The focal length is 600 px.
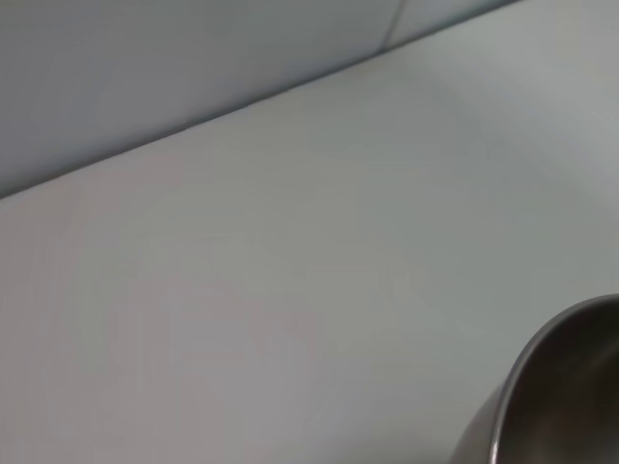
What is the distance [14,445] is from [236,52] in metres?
0.253

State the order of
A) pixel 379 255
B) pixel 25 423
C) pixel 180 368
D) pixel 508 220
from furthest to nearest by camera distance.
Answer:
pixel 508 220
pixel 379 255
pixel 180 368
pixel 25 423

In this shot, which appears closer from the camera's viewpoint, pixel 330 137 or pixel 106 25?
pixel 106 25

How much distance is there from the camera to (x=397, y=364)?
0.310 m

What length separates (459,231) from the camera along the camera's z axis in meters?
0.382

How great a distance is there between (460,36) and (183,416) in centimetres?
41.9

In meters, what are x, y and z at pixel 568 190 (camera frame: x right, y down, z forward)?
(0.185, -0.029, 0.432)

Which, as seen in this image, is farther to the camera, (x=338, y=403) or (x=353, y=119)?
(x=353, y=119)

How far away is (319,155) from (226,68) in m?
0.081

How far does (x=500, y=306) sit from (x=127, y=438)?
0.709 feet

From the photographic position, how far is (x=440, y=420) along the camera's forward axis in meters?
0.295

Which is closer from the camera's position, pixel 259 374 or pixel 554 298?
pixel 259 374

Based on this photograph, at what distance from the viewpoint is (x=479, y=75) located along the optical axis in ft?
1.658

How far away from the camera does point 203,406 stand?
10.71 inches

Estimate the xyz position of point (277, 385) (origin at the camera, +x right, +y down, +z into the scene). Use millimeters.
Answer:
(-16, 74, 287)

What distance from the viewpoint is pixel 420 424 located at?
0.292 m

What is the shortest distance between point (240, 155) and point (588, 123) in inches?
11.74

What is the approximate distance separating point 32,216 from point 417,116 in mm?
274

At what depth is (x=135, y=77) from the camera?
33.3cm

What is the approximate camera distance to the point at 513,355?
33.1 cm

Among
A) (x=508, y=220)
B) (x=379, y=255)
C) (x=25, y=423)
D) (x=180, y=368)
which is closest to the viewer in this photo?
(x=25, y=423)

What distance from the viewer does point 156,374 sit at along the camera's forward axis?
0.906 feet

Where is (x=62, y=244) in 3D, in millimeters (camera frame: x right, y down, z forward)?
(-126, 7, 307)
